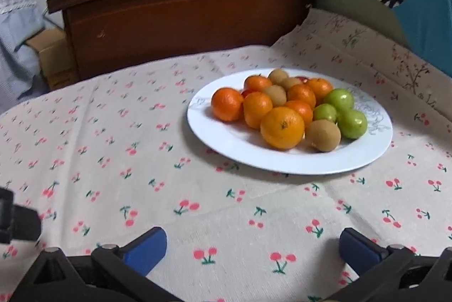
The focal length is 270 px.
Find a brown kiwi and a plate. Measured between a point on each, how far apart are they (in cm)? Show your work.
Brown kiwi: at (323, 135), depth ~ 20.4 cm
Plate: at (220, 137), depth ~ 22.0 cm
Offset in the image plane ~ 8.3 cm
Depth offset = 22.0 - 20.4 = 1.6 cm
Distance = sqrt(offset in the image plane**2 + depth offset**2) = sqrt(8.3**2 + 1.6**2) = 8.5 cm
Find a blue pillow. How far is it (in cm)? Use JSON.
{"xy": [434, 6], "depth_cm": 18.8}
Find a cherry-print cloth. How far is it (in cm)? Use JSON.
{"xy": [113, 149], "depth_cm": 22.7}
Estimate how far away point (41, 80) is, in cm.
48.0
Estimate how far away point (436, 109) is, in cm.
23.4
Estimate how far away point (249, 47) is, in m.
0.428
